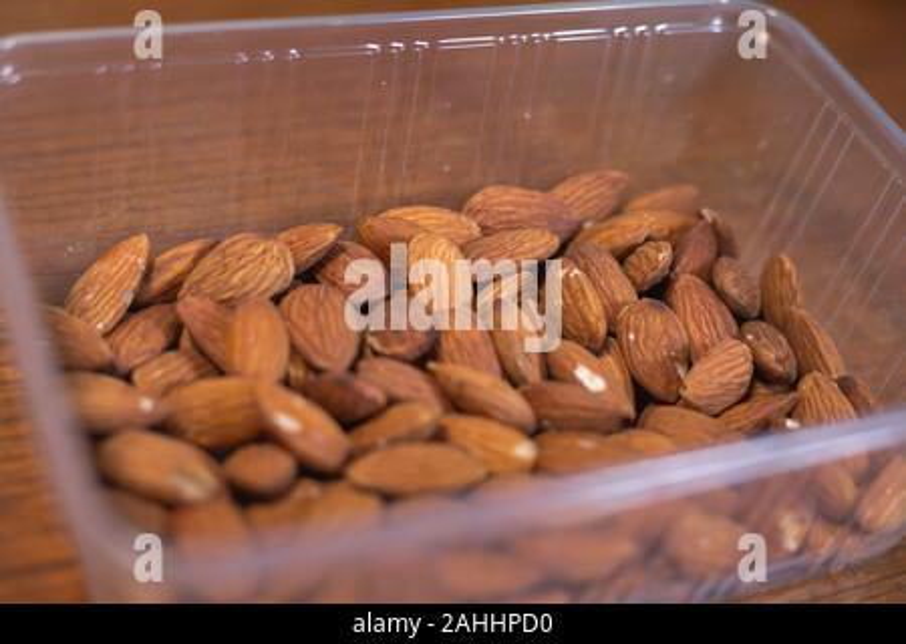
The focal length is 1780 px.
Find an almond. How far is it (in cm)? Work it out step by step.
Location: (415, 469)
Edges: (347, 471), (486, 469)
Size in the image = sqrt((486 - 347)^2 + (471 - 469)^2) = 139 px
Physical size: about 2.3 cm
Distance from the camera = focal length * physical size / size in the image = 1780 * 2.3 / 139 = 29.5 cm
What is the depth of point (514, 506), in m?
0.27
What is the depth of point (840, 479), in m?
0.31
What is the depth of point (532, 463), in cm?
30.4
